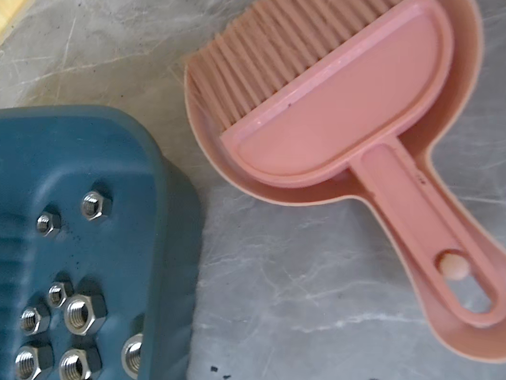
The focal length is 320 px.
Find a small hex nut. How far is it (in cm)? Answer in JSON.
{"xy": [85, 308], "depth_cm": 22.9}
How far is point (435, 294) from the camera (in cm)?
13.1
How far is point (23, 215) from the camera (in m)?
0.243
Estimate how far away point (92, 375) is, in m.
0.213
